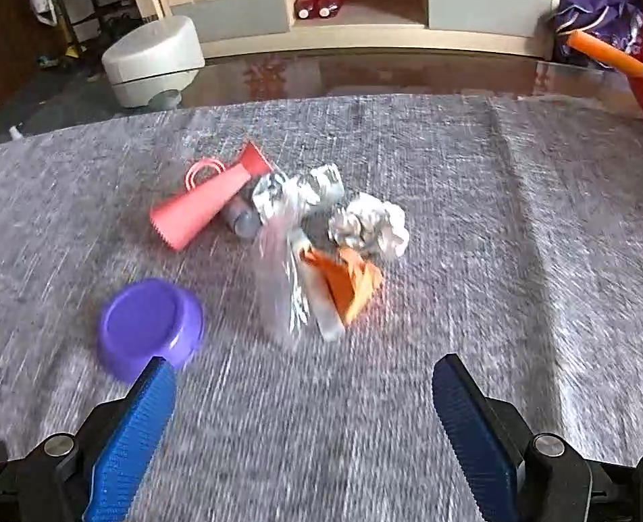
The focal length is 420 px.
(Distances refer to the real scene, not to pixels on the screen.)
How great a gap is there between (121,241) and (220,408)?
0.168 meters

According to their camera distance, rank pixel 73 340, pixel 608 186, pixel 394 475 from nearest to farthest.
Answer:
pixel 394 475 → pixel 73 340 → pixel 608 186

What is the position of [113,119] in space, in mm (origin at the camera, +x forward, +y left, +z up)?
(446, 255, 175)

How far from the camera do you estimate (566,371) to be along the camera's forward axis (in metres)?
0.198

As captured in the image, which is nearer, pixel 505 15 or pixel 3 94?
pixel 505 15

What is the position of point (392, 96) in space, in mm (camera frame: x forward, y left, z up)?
(393, -73, 165)

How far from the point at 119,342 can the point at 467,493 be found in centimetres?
21.2

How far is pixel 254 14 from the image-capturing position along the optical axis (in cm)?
133.0

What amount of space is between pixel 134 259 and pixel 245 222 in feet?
0.301

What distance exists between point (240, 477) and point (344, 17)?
61.94 inches

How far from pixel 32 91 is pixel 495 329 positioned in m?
2.396

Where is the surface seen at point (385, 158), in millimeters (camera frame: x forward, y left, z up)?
(332, -53, 84)

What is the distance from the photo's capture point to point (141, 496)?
18.1 cm

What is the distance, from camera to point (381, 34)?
52.43 inches

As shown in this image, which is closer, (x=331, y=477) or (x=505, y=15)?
(x=331, y=477)

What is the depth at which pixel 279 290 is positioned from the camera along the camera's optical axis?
0.245 metres

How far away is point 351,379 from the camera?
21.7cm

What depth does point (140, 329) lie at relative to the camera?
0.233m

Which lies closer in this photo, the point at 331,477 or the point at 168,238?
the point at 331,477

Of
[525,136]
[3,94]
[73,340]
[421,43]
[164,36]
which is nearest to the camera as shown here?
[73,340]

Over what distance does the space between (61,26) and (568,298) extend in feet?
7.904

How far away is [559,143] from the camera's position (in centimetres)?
32.7

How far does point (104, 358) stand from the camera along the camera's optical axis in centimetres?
23.1
